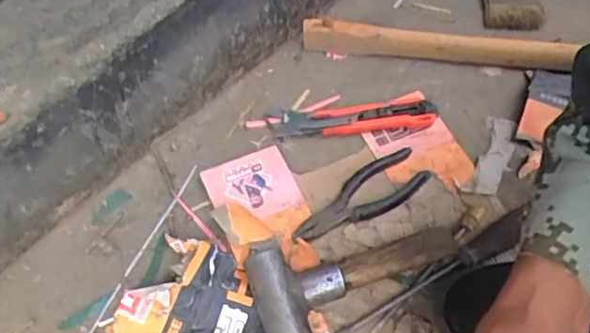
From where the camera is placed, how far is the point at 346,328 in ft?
1.78

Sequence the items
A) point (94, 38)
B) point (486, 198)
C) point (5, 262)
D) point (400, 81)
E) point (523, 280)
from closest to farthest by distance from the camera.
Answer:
point (523, 280) < point (94, 38) < point (5, 262) < point (486, 198) < point (400, 81)

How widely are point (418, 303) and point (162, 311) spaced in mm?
244

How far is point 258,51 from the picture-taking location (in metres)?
0.69

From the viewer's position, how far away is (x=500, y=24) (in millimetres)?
730

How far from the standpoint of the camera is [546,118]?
0.65 m

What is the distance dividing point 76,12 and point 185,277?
0.27 metres

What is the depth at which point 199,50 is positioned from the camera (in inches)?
23.60

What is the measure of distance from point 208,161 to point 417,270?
0.838ft

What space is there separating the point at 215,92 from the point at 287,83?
97mm

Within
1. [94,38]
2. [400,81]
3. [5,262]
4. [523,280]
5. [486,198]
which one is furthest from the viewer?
[400,81]

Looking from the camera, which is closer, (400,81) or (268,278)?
(268,278)

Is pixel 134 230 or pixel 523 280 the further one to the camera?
pixel 134 230

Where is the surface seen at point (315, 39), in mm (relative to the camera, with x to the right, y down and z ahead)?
(25, -158, 715)

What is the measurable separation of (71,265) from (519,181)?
480 mm

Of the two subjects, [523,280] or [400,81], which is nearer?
[523,280]

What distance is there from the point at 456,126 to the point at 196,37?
0.31 m

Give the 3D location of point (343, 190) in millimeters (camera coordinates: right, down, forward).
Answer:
(50, 26, 606)

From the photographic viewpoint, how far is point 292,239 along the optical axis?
0.58 meters

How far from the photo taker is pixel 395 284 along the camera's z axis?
0.56 meters

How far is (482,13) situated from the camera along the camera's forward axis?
740 mm

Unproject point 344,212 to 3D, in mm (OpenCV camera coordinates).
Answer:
(51, 48, 600)

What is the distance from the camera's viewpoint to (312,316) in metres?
0.54
